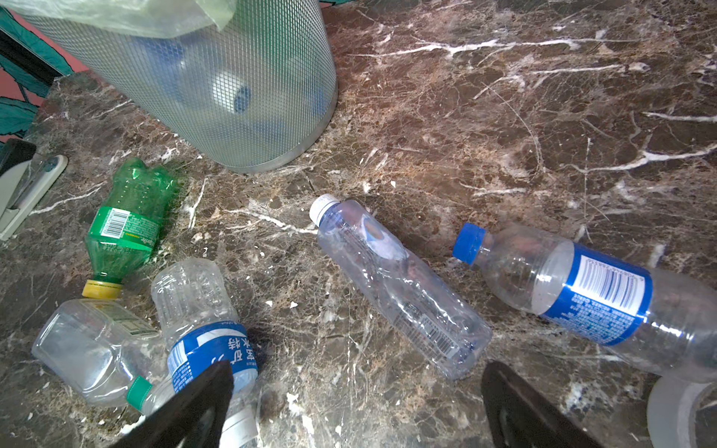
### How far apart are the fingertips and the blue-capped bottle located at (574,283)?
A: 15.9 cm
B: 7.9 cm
A

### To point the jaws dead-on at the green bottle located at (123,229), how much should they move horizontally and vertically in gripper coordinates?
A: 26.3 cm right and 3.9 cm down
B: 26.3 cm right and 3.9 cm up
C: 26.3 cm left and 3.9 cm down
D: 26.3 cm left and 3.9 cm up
C

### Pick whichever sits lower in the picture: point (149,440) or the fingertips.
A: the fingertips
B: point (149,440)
B

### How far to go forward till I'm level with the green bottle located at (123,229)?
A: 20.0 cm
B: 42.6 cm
A

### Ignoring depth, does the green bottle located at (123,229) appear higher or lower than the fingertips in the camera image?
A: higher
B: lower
A

